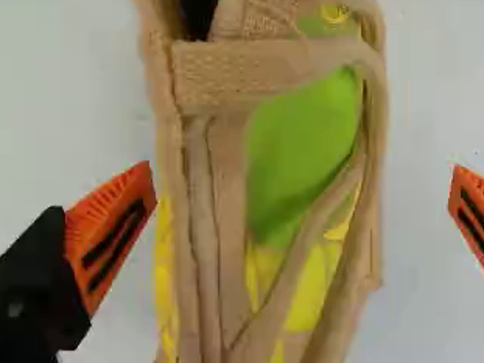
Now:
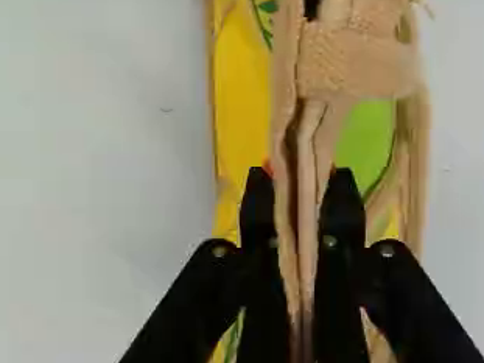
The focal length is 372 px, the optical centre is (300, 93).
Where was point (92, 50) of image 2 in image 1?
[54, 47]
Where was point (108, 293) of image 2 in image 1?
hidden
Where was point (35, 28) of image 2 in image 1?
out of view
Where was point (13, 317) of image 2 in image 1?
out of view
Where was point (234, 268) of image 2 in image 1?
on the gripper
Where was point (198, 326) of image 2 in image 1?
on the gripper
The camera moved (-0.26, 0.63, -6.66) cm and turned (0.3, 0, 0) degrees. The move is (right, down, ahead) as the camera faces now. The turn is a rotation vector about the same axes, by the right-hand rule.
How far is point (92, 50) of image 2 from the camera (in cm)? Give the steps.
Same point in image 1: (54, 47)
Lens distortion: small
Corrected for the turn = (54, 47) rotated by (-0.3, 0, 0) degrees = (54, 49)
Disparity in x = 54 - 92 = -38 px
Pixels from centre = 54 - 300 = -246 px
Depth = (focal length * move right - pixels from centre * move ahead) / disparity = (372 * (-0.26) - (-246) * (-6.66)) / (-38) = (-96.72 - 1638.36) / (-38) = -1735.08 / (-38) = 45.7 cm
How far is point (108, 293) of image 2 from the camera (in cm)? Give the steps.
Same point in image 1: hidden, so can't triangulate
Depth ≈ 48.6 cm
